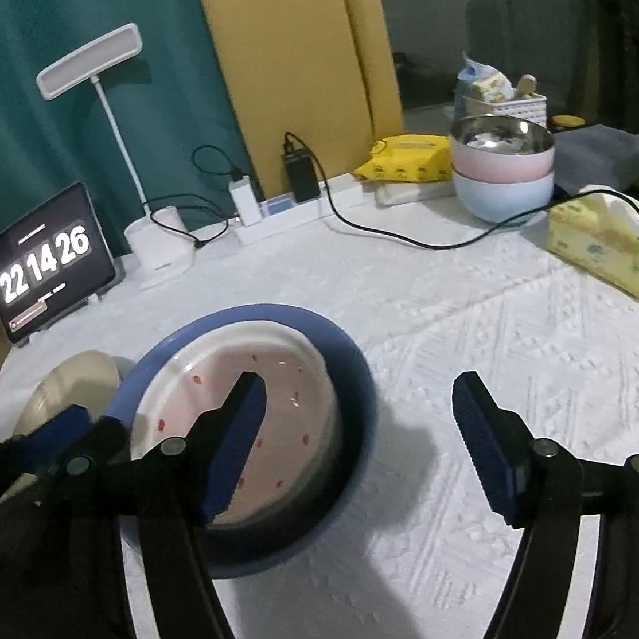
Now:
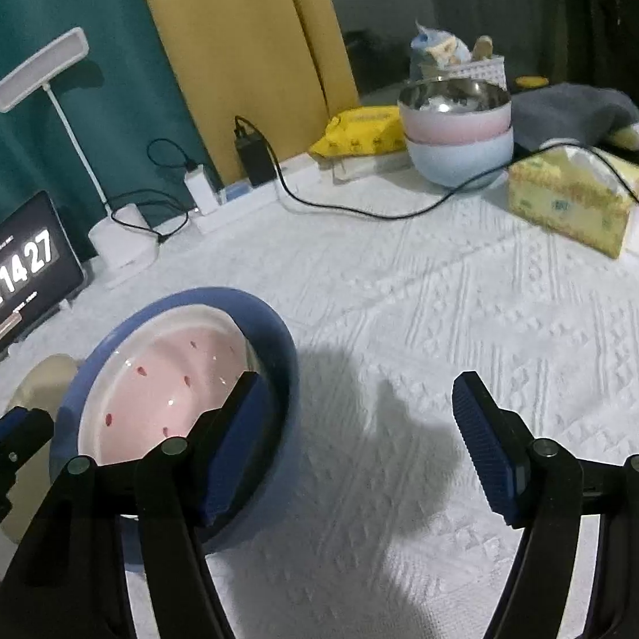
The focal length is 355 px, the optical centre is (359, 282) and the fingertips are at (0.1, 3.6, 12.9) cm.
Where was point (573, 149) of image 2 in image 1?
[611, 197]
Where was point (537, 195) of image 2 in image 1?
[574, 237]
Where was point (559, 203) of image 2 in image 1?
[594, 247]
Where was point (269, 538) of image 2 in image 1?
[315, 546]
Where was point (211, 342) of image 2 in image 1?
[276, 358]
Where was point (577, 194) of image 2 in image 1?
[611, 240]
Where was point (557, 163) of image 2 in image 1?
[595, 209]
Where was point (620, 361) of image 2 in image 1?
out of view
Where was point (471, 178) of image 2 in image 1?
[513, 215]
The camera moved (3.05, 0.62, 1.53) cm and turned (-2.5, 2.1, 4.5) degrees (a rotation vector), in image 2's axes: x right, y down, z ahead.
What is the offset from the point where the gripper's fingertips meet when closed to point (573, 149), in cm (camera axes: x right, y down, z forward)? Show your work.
Match in image 1: (611, 197)
Lens distortion: too large to triangulate
Depth ≈ 23.6 cm
Right of the camera ≈ 17.5 cm
Down from the camera ≈ -10.8 cm
Offset = (right, down, depth) - fingertips = (17.5, -10.8, 23.6) - (0.1, 3.6, 12.9) = (17.4, -14.4, 10.7) cm
Between the fingers? no
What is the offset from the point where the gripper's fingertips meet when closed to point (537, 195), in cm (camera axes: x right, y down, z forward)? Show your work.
Match in image 1: (574, 237)
Lens distortion: too large to triangulate
Depth ≈ 27.3 cm
Right of the camera ≈ 15.4 cm
Down from the camera ≈ -7.6 cm
Offset = (right, down, depth) - fingertips = (15.4, -7.6, 27.3) - (0.1, 3.6, 12.9) = (15.3, -11.2, 14.4) cm
Between the fingers? no
